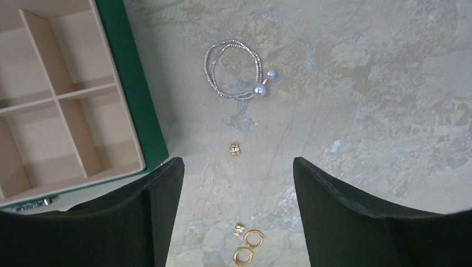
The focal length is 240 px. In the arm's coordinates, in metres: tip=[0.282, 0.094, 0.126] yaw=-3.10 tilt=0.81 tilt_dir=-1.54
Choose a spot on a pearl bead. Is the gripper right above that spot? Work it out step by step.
Pearl bead: at (259, 88)
Spot straight below the gripper: (237, 141)
Gap right in the picture ≈ 0.023 m
Gap up in the picture ≈ 0.057 m
Picture right, in the arm's axes = (cos(yaw), sin(yaw)) = (cos(-3.10), sin(-3.10)) = (-0.999, -0.042)
Picture up, in the arm's axes = (-sin(yaw), cos(yaw)) = (0.042, -0.999)
Move = gap right × picture right + gap up × picture up = 0.023 × (-0.999, -0.042) + 0.057 × (0.042, -0.999) = (-0.021, -0.058) m
Goal = tip + move = (0.282, 0.094) + (-0.021, -0.058) = (0.261, 0.036) m
Length of the move = √((-0.021)² + (-0.058)²) = 0.062 m
Lined up (within 0.02 m)? 0.062 ≥ 0.02, so no
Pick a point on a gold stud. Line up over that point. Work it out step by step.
Gold stud: at (233, 147)
Spot straight below the gripper: (237, 141)
Gap right in the picture ≈ -0.004 m
Gap up in the picture ≈ -0.007 m
Picture right, in the arm's axes = (cos(yaw), sin(yaw)) = (cos(-3.10), sin(-3.10)) = (-0.999, -0.042)
Picture up, in the arm's axes = (-sin(yaw), cos(yaw)) = (0.042, -0.999)
Move = gap right × picture right + gap up × picture up = -0.004 × (-0.999, -0.042) + (-0.007) × (0.042, -0.999) = (0.004, 0.007) m
Goal = tip + move = (0.282, 0.094) + (0.004, 0.007) = (0.286, 0.101) m
Length of the move = √(0.004² + 0.007²) = 0.008 m
Already lined up (within 0.02 m)? 0.008 < 0.02, so yes
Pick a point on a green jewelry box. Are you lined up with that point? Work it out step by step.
Green jewelry box: at (82, 140)
Spot straight below the gripper: (237, 141)
Gap right in the picture ≈ -0.155 m
Gap up in the picture ≈ 0.003 m
Picture right, in the arm's axes = (cos(yaw), sin(yaw)) = (cos(-3.10), sin(-3.10)) = (-0.999, -0.042)
Picture up, in the arm's axes = (-sin(yaw), cos(yaw)) = (0.042, -0.999)
Move = gap right × picture right + gap up × picture up = -0.155 × (-0.999, -0.042) + 0.003 × (0.042, -0.999) = (0.155, 0.004) m
Goal = tip + move = (0.282, 0.094) + (0.155, 0.004) = (0.437, 0.098) m
Length of the move = √(0.155² + 0.004²) = 0.155 m
Lined up (within 0.02 m)? 0.155 ≥ 0.02, so no
